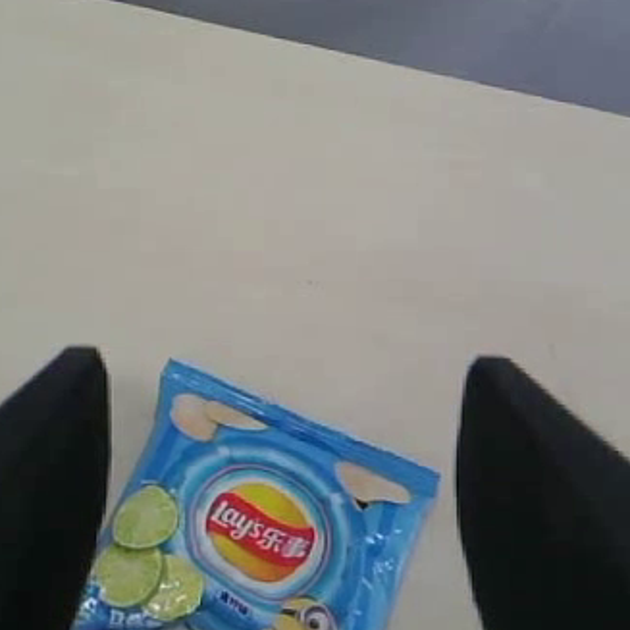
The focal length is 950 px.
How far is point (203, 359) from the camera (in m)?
0.464
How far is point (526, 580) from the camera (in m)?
0.094
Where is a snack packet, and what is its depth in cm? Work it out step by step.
Location: (261, 532)
Endpoints: (123, 499), (393, 594)
Apparent span = √((393 - 123)² + (594 - 499)²) = 286 px
Actual span ≈ 11.8 cm
Depth = focal length · actual span / apparent span = 950 · 11.8 / 286 = 39.2 cm
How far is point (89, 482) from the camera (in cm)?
10.8
